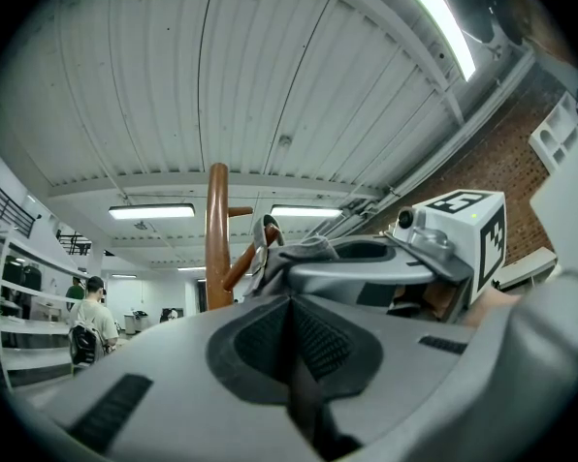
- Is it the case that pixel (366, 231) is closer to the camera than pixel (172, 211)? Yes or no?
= No.
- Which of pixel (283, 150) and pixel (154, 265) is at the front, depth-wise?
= pixel (283, 150)
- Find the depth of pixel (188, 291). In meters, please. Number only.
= 3.84
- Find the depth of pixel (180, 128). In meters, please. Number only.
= 0.94
